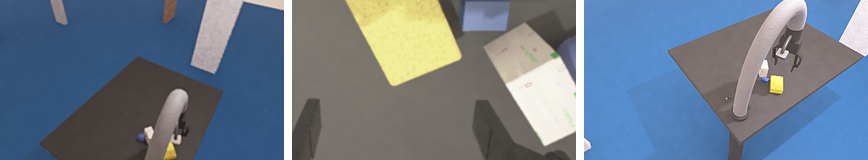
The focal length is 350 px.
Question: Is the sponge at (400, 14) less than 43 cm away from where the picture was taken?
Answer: yep

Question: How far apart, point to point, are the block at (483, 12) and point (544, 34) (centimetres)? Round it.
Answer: 7

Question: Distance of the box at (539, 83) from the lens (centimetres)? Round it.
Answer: 26

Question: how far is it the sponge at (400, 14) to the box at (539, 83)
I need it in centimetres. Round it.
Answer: 11

